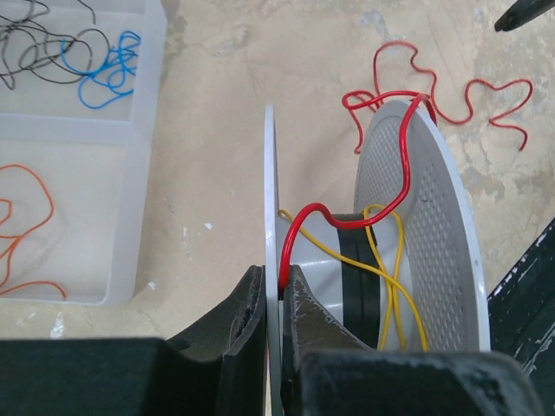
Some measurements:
What's the depth of the surface at <494, 133> in this frame? Give it in m. Return JSON. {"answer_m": 0.376}
For the surface at <246, 318> and the surface at <114, 132>, which is farther from the camera? Return JSON. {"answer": "surface at <114, 132>"}
Is the surface at <23, 20> less than 0.66 metres away from where the picture was taken? Return JSON. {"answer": true}
is the surface at <400, 107> more distant from the lens than the surface at <270, 67>
Return JSON. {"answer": false}
Say the depth of the surface at <478, 341>. Give it in m. Return JSON. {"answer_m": 0.108}
Q: distance between the surface at <246, 318> and the surface at <114, 132>? Give it in m. Return JSON. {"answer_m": 0.287}
